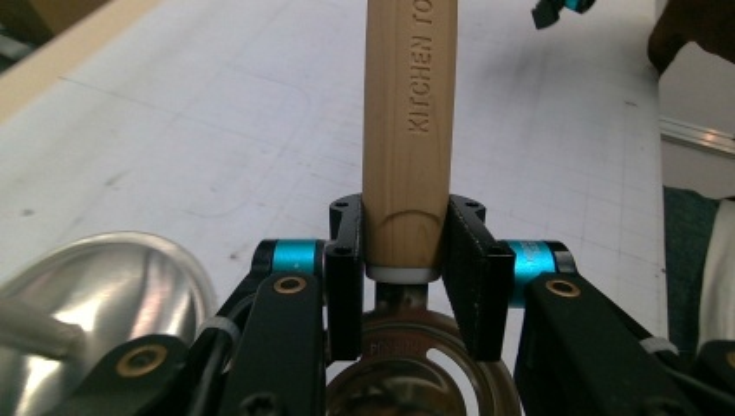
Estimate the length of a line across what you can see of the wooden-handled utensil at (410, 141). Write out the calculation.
Real size ≈ 2.0 cm
Edges: (364, 140), (450, 143)
Apparent size = √((450 - 364)² + (143 - 140)²) = 86 px
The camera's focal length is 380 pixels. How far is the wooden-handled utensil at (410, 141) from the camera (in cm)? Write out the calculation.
Distance = focal length × real size / apparent size = 380 × 2.0 / 86 = 8.8 cm
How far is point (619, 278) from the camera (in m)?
0.235
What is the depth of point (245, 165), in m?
0.283
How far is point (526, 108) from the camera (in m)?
0.321
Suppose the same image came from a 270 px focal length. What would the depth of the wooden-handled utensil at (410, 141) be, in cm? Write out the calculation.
Distance = focal length × real size / apparent size = 270 × 2.0 / 86 = 6.3 cm
